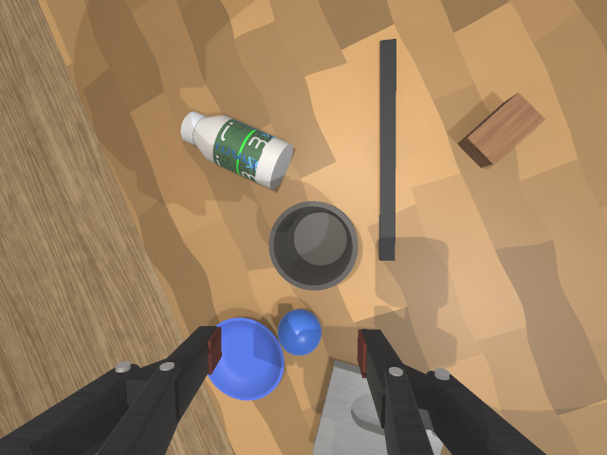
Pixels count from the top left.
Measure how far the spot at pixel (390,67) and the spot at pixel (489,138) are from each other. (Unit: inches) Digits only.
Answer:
4
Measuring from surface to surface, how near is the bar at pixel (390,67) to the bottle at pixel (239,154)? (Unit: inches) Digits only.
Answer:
3
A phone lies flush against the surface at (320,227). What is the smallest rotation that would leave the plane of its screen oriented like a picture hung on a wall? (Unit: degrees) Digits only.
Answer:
90
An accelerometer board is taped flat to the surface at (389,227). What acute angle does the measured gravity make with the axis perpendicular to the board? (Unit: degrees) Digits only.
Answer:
0
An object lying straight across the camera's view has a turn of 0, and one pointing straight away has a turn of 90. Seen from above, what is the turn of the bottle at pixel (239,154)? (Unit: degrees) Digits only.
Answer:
24
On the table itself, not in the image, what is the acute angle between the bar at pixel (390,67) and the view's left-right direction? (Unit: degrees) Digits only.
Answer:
89
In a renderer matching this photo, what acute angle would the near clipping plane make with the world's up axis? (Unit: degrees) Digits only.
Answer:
79
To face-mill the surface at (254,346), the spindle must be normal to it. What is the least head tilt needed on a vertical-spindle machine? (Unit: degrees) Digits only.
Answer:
0
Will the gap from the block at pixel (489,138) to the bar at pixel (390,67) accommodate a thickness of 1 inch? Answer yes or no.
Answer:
Yes
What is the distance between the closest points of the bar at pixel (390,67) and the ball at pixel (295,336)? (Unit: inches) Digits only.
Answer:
3
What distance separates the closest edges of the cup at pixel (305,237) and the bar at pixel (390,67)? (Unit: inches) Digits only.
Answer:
1
